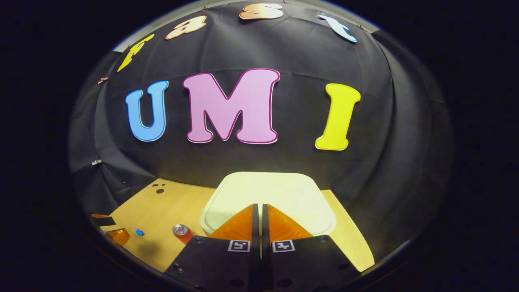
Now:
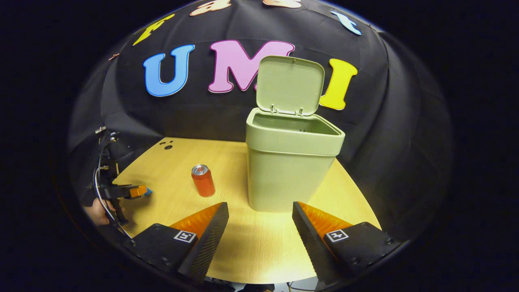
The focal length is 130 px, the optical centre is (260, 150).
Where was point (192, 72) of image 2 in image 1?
[172, 114]
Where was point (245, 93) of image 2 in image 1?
[226, 142]
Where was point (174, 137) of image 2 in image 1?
[167, 180]
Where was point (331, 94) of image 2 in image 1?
[331, 133]
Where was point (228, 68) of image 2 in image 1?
[205, 112]
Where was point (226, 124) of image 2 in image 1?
[213, 173]
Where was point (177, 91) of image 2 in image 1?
[159, 138]
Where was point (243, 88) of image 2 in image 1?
[224, 138]
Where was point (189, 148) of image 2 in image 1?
[179, 195]
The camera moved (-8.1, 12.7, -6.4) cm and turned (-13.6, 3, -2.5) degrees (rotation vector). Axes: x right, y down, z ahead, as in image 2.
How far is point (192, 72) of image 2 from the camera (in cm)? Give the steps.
In image 1: (172, 114)
Lens distortion: too large to triangulate
Estimated depth ≈ 42.3 cm
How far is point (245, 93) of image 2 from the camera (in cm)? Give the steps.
In image 1: (226, 142)
Lens distortion: too large to triangulate
Estimated depth ≈ 51.2 cm
